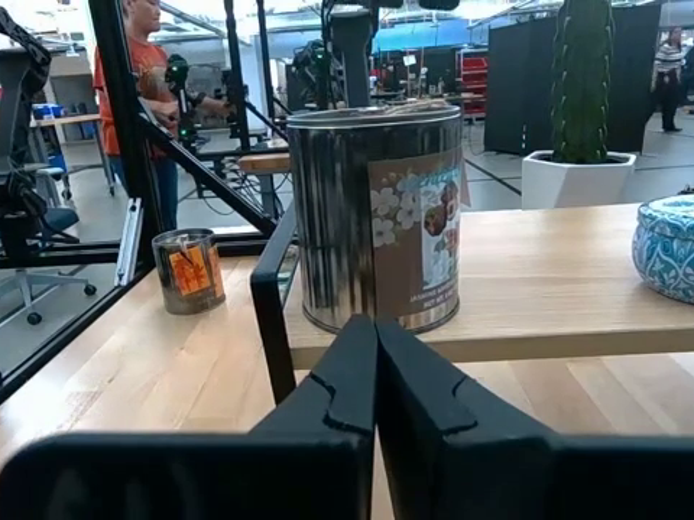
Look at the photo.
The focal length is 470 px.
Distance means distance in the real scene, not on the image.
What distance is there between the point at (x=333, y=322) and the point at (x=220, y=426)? I get 21.4 cm.
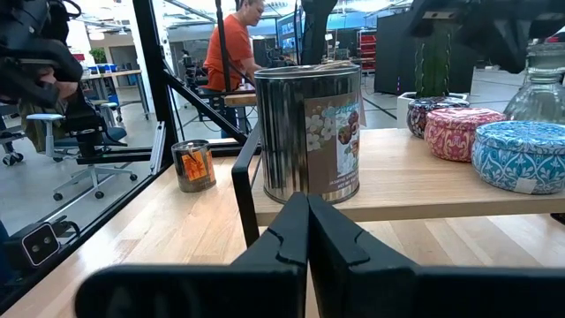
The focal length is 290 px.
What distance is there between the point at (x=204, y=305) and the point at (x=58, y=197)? I get 296.9 cm.
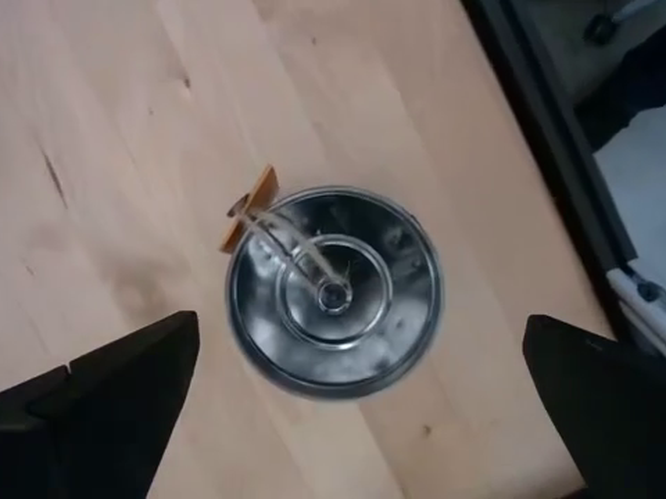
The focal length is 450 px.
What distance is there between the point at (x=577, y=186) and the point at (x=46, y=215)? I get 29.1 cm.
